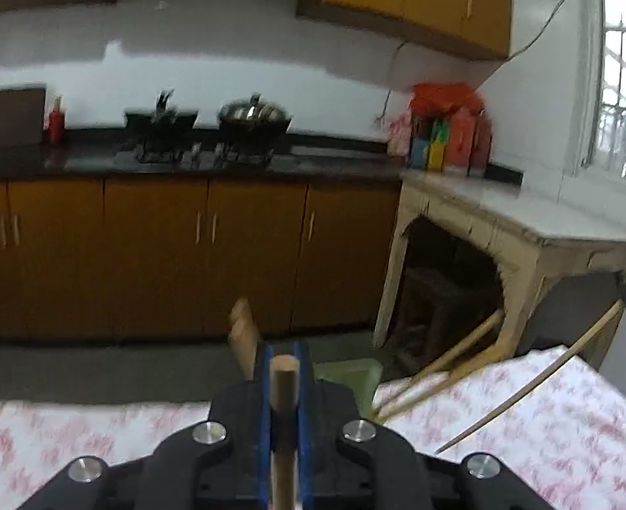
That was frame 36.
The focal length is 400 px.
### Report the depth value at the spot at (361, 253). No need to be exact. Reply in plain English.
It's about 1.7 m away.

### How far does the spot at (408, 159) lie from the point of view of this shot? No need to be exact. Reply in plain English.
The camera is 2.1 m from the spot at (408, 159).

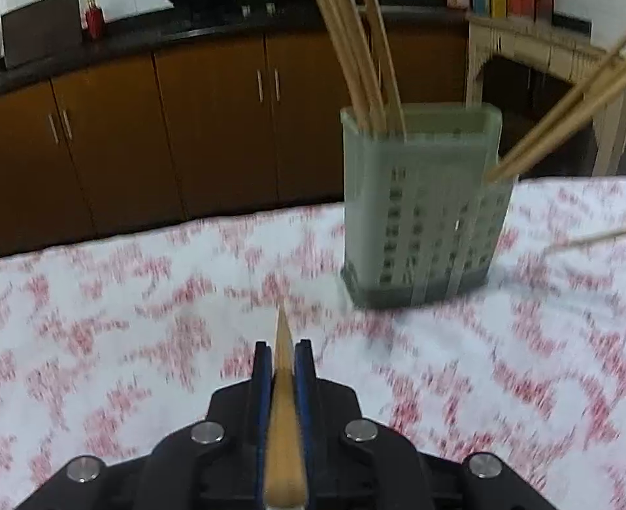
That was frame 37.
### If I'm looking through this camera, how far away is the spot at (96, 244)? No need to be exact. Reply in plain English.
Looks like 0.4 m.

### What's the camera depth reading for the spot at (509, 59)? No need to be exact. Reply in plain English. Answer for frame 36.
It's 1.8 m away.

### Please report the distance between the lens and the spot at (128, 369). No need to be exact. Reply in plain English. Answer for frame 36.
The depth is 1.4 m.

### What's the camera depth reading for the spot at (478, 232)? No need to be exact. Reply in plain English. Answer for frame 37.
Maybe 0.3 m.

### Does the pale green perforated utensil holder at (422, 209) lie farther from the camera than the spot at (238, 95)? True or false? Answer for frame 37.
False

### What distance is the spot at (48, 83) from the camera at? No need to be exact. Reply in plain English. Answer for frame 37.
1.1 m from the camera.

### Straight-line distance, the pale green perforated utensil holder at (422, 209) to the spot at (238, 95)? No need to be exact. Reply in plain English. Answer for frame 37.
Estimated: 1.2 m.

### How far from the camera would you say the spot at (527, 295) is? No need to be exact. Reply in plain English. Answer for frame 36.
I'd say 1.0 m.

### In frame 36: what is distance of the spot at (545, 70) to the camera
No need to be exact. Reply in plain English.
About 1.6 m from the camera.

